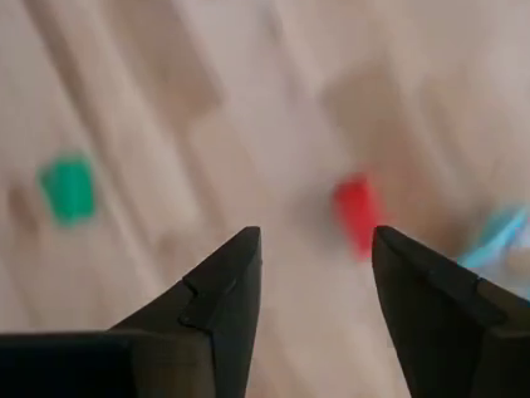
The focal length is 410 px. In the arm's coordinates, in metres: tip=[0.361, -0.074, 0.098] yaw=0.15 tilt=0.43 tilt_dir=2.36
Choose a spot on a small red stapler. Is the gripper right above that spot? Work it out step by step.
Small red stapler: pixel (354, 211)
Spot straight below the gripper: (353, 208)
Gap right in the picture ≈ 0.001 m
Gap up in the picture ≈ -0.001 m
Picture right, in the arm's axes = (cos(yaw), sin(yaw)) = (cos(0.15), sin(0.15)) = (0.989, 0.149)
Picture up, in the arm's axes = (-sin(yaw), cos(yaw)) = (-0.149, 0.989)
Move = gap right * picture right + gap up * picture up = 0.001 * (0.989, 0.149) + (-0.001) * (-0.149, 0.989) = (0.001, -0.001) m
Target = tip + move = (0.361, -0.074) + (0.001, -0.001) = (0.362, -0.075) m
Distance to move = sqrt(0.001^2 + (-0.001)^2) = 0.001 m
Lined up (within 0.02 m)? 0.001 < 0.02, so yes
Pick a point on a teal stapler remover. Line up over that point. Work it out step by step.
Teal stapler remover: pixel (494, 240)
Spot straight below the gripper: (353, 208)
Gap right in the picture ≈ 0.064 m
Gap up in the picture ≈ -0.014 m
Picture right, in the arm's axes = (cos(yaw), sin(yaw)) = (cos(0.15), sin(0.15)) = (0.989, 0.149)
Picture up, in the arm's axes = (-sin(yaw), cos(yaw)) = (-0.149, 0.989)
Move = gap right * picture right + gap up * picture up = 0.064 * (0.989, 0.149) + (-0.014) * (-0.149, 0.989) = (0.065, -0.004) m
Target = tip + move = (0.361, -0.074) + (0.065, -0.004) = (0.426, -0.078) m
Distance to move = sqrt(0.065^2 + (-0.004)^2) = 0.065 m
Lined up before moving (within 0.02 m)? 0.065 >= 0.02, so no
